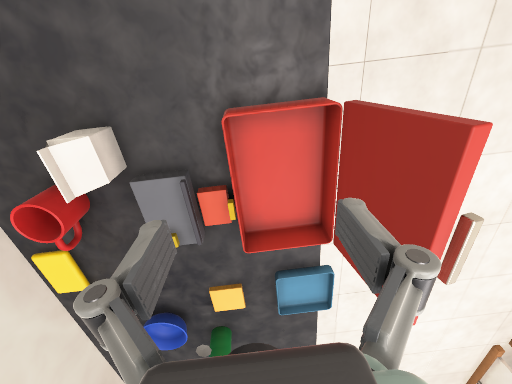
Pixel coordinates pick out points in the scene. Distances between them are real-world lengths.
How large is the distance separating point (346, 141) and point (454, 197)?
146mm

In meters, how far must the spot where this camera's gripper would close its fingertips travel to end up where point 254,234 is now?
0.322

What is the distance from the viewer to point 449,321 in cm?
195.3

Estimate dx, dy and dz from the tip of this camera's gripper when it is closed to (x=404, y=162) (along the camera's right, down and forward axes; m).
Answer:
(0.144, -0.048, 0.086)

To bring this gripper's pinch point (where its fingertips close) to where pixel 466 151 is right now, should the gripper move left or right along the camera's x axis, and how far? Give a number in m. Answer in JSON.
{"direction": "right", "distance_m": 0.154}

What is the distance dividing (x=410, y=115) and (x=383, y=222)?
0.122 meters

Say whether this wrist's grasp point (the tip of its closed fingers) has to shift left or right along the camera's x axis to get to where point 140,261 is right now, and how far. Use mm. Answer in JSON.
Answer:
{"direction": "left", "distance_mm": 49}

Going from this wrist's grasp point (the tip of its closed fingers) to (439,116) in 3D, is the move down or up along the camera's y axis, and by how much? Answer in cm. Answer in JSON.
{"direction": "up", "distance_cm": 8.2}

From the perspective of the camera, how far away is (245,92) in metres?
0.339

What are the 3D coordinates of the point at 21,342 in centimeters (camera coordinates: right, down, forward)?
(-128.1, 82.2, 125.4)

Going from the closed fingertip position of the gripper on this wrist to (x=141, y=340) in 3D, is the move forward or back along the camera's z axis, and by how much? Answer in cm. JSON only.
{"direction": "back", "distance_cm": 6.5}

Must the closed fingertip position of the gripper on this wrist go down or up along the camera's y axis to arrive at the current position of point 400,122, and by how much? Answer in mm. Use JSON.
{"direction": "up", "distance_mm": 85}

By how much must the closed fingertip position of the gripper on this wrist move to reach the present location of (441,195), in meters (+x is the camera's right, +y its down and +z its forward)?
(0.156, -0.017, 0.056)

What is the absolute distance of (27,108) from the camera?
33.1cm

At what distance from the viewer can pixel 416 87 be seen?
3.397 feet

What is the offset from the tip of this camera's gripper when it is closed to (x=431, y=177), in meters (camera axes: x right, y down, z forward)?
(0.152, -0.032, 0.062)

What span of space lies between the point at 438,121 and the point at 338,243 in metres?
0.252

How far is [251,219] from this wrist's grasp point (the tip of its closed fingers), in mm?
311

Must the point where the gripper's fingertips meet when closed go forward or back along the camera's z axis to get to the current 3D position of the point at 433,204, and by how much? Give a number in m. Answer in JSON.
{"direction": "forward", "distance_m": 0.065}

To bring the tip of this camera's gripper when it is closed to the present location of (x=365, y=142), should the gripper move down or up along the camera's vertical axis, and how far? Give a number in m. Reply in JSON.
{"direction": "up", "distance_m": 0.078}
